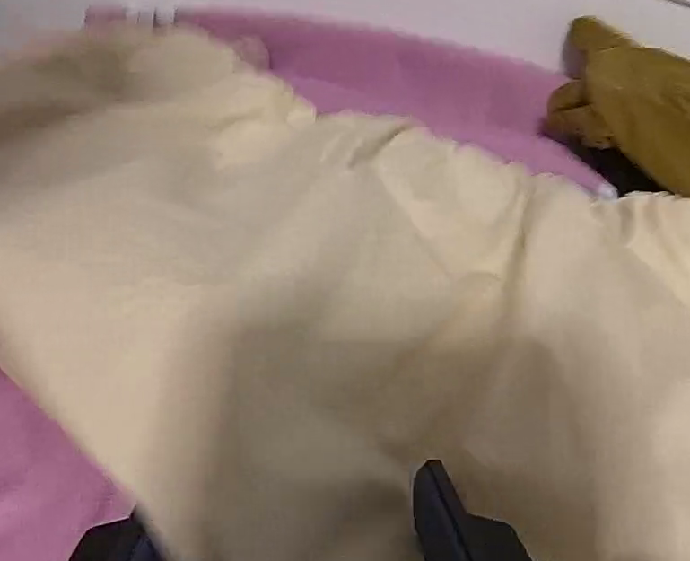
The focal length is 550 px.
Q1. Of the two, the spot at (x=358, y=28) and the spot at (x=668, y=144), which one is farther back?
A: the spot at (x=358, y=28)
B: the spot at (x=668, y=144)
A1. A: the spot at (x=358, y=28)

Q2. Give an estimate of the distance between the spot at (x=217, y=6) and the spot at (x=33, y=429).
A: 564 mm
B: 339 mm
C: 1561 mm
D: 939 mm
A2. A: 564 mm

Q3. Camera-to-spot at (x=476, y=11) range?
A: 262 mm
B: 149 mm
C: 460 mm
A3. C: 460 mm

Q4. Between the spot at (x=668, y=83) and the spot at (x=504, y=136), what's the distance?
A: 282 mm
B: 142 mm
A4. B: 142 mm

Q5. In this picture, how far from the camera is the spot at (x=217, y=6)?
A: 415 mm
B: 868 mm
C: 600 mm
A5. C: 600 mm

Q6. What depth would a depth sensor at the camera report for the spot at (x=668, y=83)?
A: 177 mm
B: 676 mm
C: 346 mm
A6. C: 346 mm

